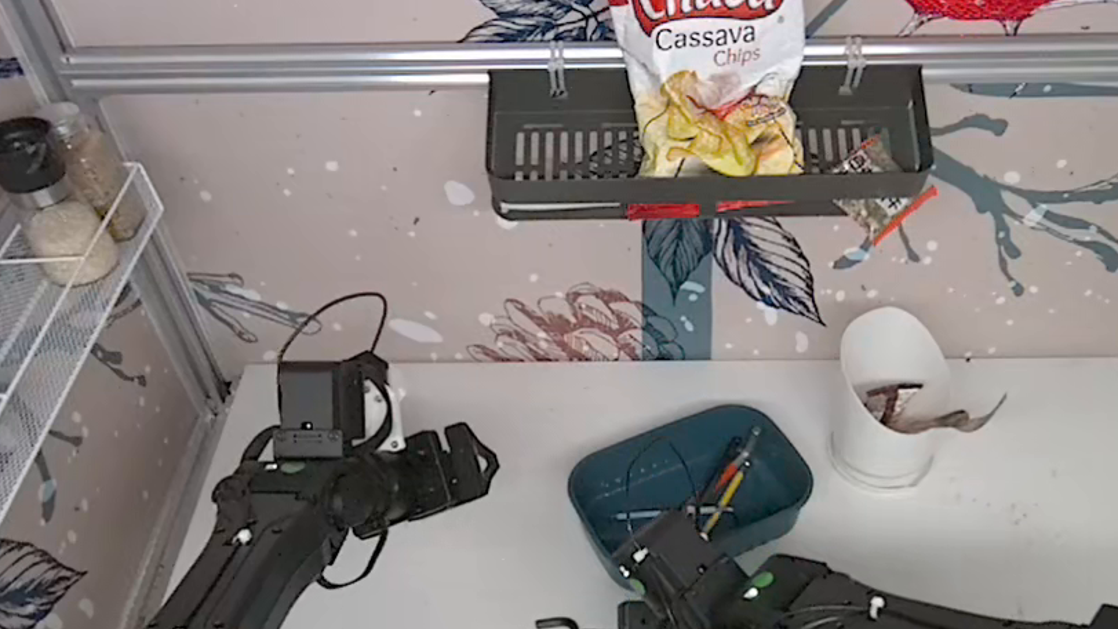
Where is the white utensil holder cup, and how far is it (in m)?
(892, 363), 1.076 m
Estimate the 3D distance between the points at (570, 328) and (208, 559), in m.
0.71
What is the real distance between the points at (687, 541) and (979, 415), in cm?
43.9
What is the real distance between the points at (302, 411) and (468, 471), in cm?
15.6
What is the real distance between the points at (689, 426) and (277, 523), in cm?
57.5
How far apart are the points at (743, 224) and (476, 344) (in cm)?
36.3
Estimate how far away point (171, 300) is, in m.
1.15
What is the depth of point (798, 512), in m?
1.07
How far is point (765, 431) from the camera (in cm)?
111.1
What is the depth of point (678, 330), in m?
1.24
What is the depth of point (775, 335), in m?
1.25
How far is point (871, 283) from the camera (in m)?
1.21
